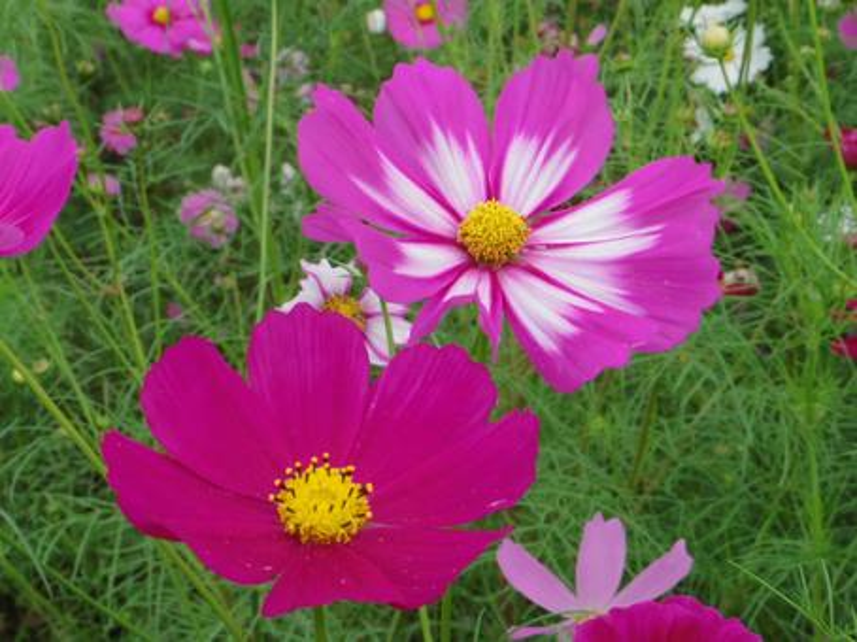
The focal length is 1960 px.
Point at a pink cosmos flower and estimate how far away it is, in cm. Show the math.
Pixel: (325, 463)
Edge pixels: (102, 448), (533, 478)
Size in pixels = √((533 - 102)² + (478 - 448)²) = 432 px
Actual size ≈ 7.3 cm
Distance = focal length × actual size / size in pixels = 1960 × 7.3 / 432 = 33.1 cm
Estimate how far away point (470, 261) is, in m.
0.373
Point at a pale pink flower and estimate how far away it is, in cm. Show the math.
Pixel: (352, 306)
Edge pixels: (301, 267), (404, 342)
Size in pixels = √((404 - 301)² + (342 - 267)²) = 127 px
Actual size ≈ 2.9 cm
Distance = focal length × actual size / size in pixels = 1960 × 2.9 / 127 = 44.8 cm
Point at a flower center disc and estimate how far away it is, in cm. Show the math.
Pixel: (321, 503)
Edge pixels: (270, 495), (370, 514)
Size in pixels = √((370 - 270)² + (514 - 495)²) = 102 px
Actual size ≈ 1.7 cm
Distance = focal length × actual size / size in pixels = 1960 × 1.7 / 102 = 32.7 cm
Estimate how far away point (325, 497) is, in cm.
32.9
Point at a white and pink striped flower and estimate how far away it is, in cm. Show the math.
Pixel: (514, 214)
Edge pixels: (302, 123), (718, 297)
Size in pixels = √((718 - 302)² + (297 - 123)²) = 451 px
Actual size ≈ 8.5 cm
Distance = focal length × actual size / size in pixels = 1960 × 8.5 / 451 = 36.9 cm
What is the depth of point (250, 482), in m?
0.338
